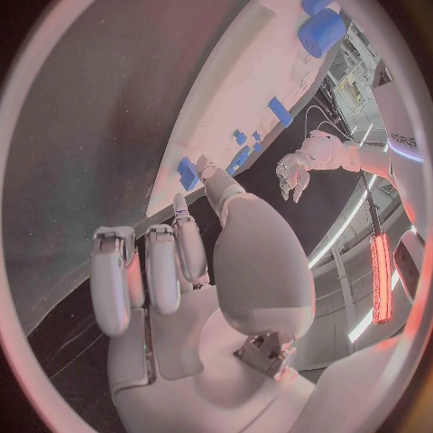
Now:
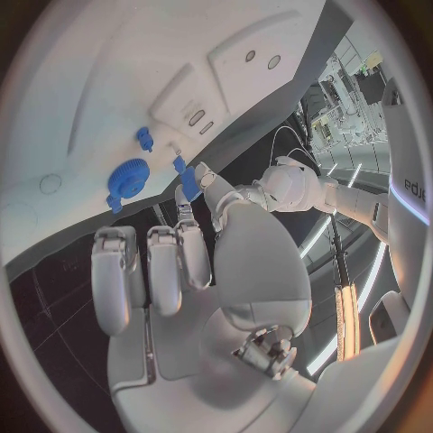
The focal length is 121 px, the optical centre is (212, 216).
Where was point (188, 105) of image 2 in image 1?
[272, 120]
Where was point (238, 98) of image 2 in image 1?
[287, 108]
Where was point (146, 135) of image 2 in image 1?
[257, 134]
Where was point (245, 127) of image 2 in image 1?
hidden
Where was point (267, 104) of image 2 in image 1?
[300, 100]
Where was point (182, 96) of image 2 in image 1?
[272, 118]
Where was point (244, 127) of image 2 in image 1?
hidden
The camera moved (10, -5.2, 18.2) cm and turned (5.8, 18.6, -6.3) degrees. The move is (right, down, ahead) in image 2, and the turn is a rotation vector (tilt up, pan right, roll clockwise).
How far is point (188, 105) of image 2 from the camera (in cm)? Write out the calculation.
In image 1: (272, 120)
Lens distortion: too large to triangulate
Estimated depth ≈ 10.4 cm
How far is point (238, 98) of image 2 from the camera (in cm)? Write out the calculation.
In image 1: (287, 108)
Lens distortion: too large to triangulate
Estimated depth ≈ 14.3 cm
